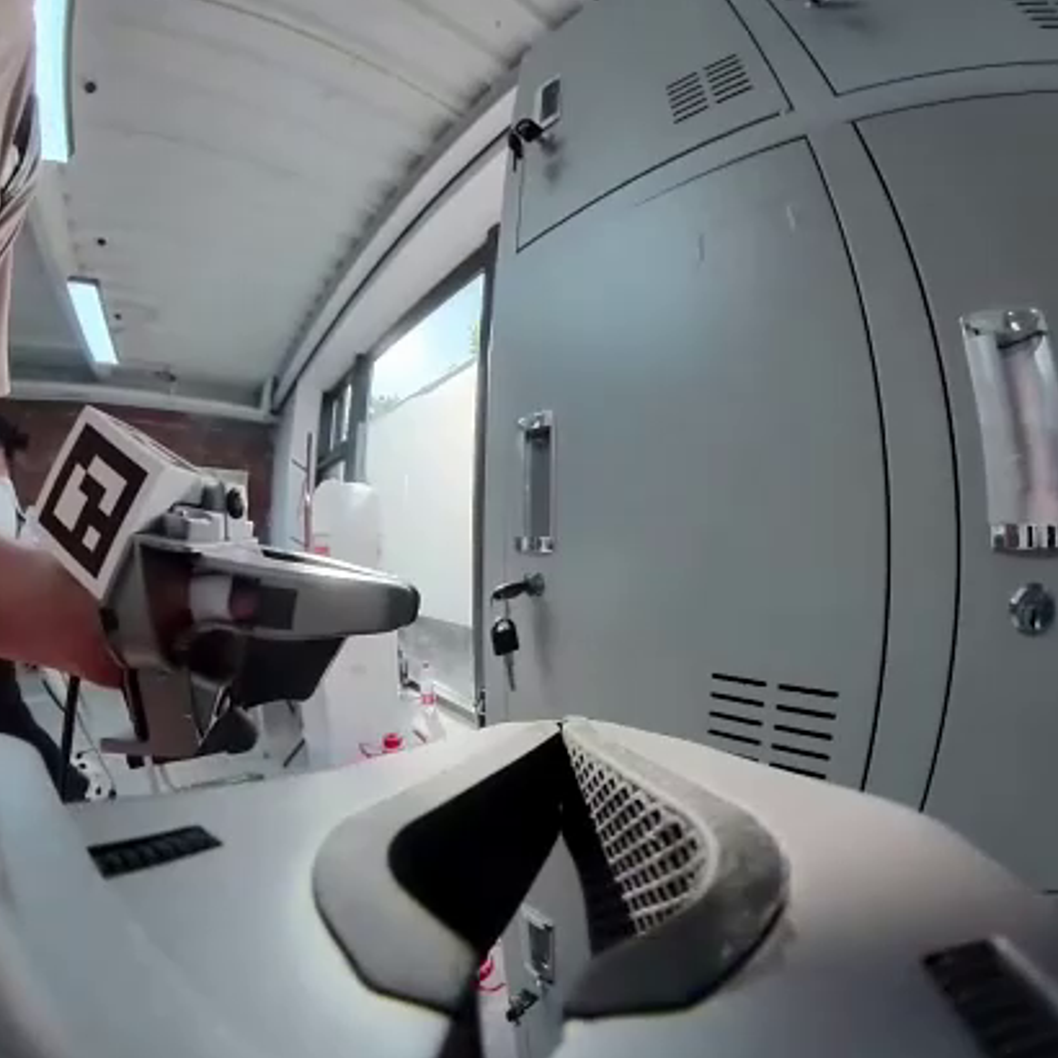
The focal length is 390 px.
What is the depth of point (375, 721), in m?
1.176
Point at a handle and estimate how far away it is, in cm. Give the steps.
Pixel: (538, 427)
Edges: (534, 414), (534, 553)
Size in the image = 553 - 414 = 139 px
True size ~ 10.9 cm
Depth = focal length * true size / size in the image = 390 * 10.9 / 139 = 30.6 cm
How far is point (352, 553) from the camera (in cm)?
123.6
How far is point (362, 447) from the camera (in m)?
2.673
